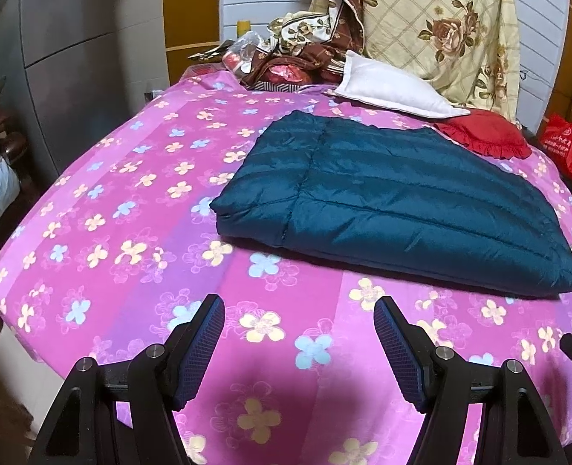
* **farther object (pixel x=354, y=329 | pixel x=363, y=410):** pixel x=354, y=329
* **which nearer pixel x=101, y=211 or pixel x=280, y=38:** pixel x=101, y=211
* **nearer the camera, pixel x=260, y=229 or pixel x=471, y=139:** pixel x=260, y=229
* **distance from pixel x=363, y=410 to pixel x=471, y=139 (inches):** 29.0
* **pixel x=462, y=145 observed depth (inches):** 22.8
